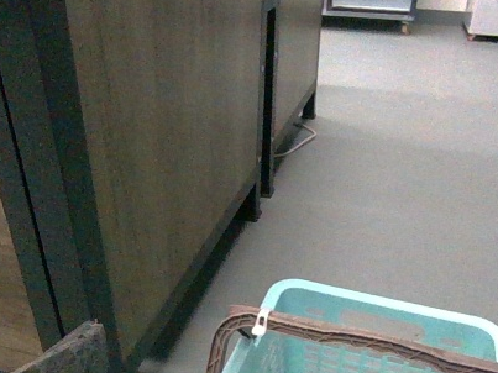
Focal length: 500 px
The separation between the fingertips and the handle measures 32.0 centimetres.
